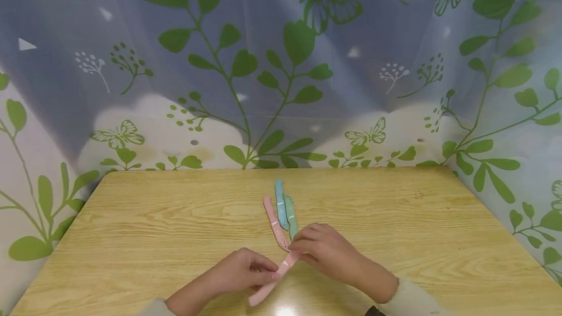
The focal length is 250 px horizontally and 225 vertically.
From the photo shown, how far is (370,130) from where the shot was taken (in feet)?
2.040

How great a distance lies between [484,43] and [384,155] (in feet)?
1.154

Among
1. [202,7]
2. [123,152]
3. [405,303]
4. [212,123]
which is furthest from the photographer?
[123,152]

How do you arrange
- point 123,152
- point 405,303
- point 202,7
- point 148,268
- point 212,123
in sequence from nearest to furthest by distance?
1. point 405,303
2. point 202,7
3. point 148,268
4. point 212,123
5. point 123,152

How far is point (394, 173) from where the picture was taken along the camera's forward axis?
0.751m

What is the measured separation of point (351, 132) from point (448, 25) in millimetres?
296

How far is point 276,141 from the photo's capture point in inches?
25.50

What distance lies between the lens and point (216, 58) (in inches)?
18.76

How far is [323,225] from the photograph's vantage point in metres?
0.442

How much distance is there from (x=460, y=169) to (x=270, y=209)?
1.888 feet

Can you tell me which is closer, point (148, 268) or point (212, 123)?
point (148, 268)

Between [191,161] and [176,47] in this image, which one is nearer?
[176,47]

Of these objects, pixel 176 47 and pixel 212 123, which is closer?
pixel 176 47

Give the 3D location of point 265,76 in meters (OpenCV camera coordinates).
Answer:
(-0.031, -0.180, 0.507)

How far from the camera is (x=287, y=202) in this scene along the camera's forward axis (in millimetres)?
629

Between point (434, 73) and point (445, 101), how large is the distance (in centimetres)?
12.7

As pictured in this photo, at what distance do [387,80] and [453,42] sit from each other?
0.490ft

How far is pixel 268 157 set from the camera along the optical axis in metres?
0.689

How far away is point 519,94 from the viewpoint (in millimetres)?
492

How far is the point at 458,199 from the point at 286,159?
476mm

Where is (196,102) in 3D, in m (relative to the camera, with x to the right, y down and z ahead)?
(-0.177, -0.131, 0.543)

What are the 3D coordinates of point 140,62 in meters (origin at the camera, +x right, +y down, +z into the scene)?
(-0.262, -0.198, 0.484)

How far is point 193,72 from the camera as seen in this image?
1.620 ft
